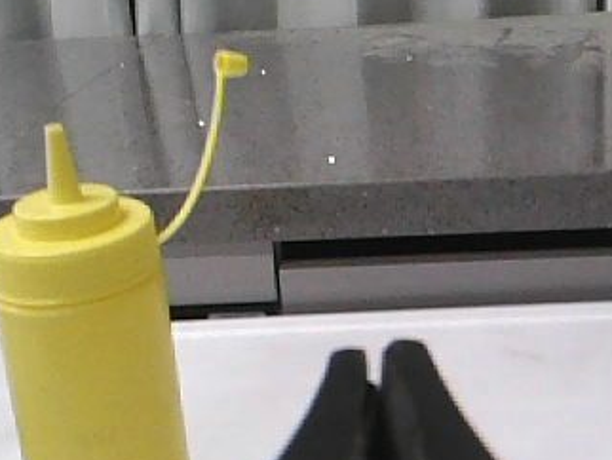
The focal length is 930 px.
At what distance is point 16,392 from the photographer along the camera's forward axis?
0.37 m

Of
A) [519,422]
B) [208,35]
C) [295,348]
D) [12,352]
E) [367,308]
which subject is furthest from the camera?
[208,35]

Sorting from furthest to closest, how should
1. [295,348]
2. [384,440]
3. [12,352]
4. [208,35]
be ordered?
1. [208,35]
2. [295,348]
3. [12,352]
4. [384,440]

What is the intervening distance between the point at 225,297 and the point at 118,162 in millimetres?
124

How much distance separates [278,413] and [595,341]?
0.20m

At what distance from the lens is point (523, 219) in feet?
1.93

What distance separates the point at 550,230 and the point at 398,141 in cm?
12.5

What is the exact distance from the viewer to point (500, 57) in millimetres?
911

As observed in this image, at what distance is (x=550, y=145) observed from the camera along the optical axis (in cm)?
63.2

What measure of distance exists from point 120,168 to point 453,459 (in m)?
0.59

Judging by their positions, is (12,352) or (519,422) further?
(519,422)

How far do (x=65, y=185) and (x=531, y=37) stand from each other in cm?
74.3

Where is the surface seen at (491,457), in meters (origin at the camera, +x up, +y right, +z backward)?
(-0.021, 0.017, -0.088)

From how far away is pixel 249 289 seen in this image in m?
0.64

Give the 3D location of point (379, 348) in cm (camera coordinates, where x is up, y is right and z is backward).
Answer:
(-7.3, 4.5, -58.3)

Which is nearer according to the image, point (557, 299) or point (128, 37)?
point (557, 299)

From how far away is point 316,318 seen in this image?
2.064 ft

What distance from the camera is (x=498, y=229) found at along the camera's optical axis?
1.940 feet

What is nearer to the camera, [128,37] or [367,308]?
[367,308]

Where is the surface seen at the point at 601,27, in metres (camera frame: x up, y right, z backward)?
(0.228, 0.333, -1.025)

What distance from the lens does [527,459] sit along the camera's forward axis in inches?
18.55

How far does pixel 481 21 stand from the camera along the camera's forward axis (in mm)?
1102
